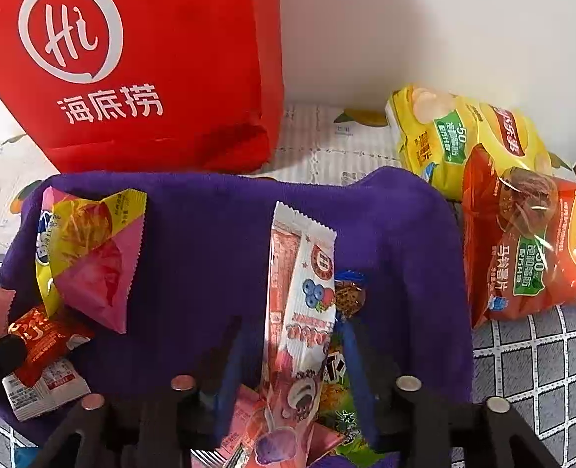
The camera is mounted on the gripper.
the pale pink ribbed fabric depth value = no pale pink ribbed fabric in view
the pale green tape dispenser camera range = no pale green tape dispenser in view
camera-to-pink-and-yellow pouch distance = 16.9 centimetres
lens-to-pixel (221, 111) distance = 18.1 centimetres
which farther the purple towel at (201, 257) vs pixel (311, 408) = the purple towel at (201, 257)
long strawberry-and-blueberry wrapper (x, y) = (297, 347)
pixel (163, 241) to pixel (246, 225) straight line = 6.3 centimetres
